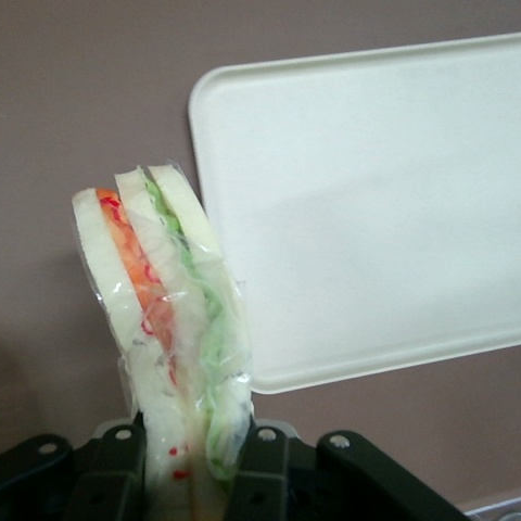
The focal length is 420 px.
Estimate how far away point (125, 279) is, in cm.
15.4
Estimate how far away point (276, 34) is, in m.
0.340
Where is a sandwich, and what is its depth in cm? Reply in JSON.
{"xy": [165, 307], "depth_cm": 14.8}
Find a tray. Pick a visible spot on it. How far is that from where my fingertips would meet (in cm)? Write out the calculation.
Where the fingertips would meet: at (199, 401), depth ≈ 16.3 cm
Tray: at (402, 207), depth ≈ 36.0 cm
Forward = object depth − fingertip depth = 36.0 − 16.3 = 19.7 cm
Right of the fingertips ≈ 15.9 cm
Down from the fingertips ≈ -10.3 cm
Distance = √(forward² + right² + down²) = √(19.7² + 15.9² + (-10.3)²) = 27.3 cm
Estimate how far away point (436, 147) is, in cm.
35.9
